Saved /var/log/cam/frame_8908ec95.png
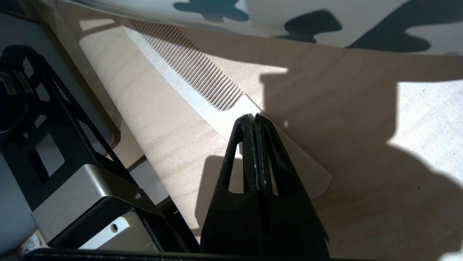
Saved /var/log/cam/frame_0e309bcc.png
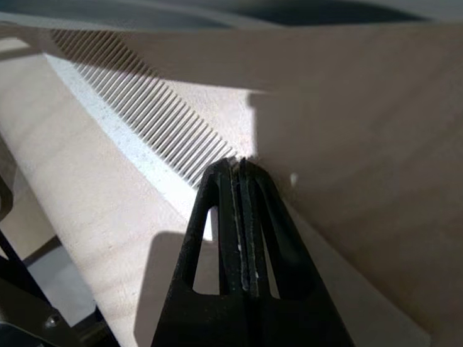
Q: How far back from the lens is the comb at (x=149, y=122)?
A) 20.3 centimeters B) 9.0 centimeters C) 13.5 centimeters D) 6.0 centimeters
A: C)
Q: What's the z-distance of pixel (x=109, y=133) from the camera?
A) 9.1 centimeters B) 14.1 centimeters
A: B)
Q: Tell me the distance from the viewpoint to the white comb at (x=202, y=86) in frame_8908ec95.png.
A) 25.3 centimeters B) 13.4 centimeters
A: B)
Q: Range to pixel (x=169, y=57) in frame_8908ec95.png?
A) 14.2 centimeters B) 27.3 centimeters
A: A)
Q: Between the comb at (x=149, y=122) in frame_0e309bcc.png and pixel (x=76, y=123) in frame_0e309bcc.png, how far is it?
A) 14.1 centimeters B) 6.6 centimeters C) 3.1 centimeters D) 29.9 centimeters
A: C)
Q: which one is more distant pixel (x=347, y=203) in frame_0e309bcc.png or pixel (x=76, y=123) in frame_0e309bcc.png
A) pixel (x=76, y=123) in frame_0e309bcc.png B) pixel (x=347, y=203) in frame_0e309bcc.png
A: A)
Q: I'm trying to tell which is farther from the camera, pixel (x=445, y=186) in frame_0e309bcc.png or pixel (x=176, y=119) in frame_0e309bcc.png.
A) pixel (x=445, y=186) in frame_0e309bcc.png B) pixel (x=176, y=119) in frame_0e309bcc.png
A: B)
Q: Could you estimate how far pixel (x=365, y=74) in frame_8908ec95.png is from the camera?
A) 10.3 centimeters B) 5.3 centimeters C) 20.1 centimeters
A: A)
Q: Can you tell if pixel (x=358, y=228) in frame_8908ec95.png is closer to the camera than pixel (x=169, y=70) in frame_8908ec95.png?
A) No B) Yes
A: B)
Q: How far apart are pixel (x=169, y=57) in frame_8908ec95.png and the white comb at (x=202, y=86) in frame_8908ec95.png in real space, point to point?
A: 2.9 centimeters
